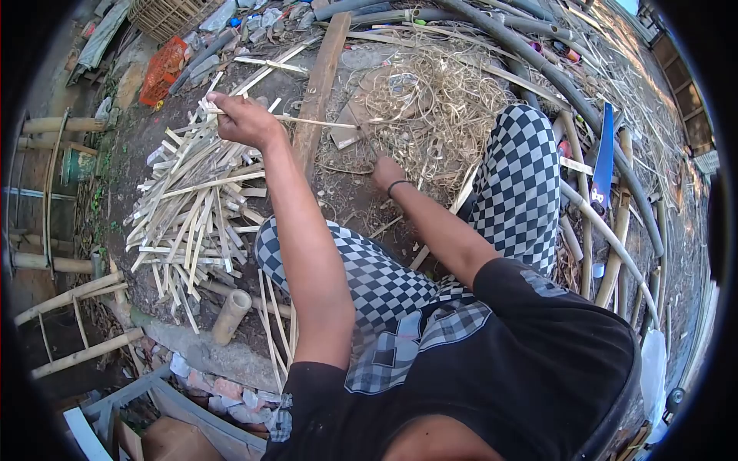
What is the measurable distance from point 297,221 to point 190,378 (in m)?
1.023

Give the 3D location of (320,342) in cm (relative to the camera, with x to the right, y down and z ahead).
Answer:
(-5.9, 15.0, 27.8)

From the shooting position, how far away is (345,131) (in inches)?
26.70

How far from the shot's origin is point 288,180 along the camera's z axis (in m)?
0.307

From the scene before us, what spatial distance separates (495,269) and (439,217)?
0.524 ft

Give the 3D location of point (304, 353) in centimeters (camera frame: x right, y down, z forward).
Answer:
(-8.0, 16.5, 27.0)

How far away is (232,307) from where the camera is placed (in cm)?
61.4

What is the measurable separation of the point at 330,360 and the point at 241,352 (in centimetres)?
65.9

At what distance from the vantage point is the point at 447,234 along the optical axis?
0.391m

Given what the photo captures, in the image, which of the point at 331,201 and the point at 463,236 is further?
the point at 331,201

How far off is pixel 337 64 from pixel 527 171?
2.387 feet

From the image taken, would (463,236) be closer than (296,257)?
No

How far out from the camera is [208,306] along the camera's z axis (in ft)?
2.516

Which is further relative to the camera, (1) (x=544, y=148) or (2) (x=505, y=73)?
(2) (x=505, y=73)

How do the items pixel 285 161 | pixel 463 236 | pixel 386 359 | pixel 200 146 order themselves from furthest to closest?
pixel 200 146 > pixel 463 236 > pixel 285 161 > pixel 386 359

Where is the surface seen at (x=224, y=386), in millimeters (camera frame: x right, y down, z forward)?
(-558, 631, 647)

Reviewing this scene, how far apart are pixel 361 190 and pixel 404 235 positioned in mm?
182

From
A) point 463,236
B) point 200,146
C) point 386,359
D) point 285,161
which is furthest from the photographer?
point 200,146

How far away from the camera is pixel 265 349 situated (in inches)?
27.43

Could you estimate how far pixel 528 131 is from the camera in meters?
0.288

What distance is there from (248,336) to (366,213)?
0.620 metres

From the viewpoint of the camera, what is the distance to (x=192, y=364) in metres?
0.669

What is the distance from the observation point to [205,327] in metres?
0.753
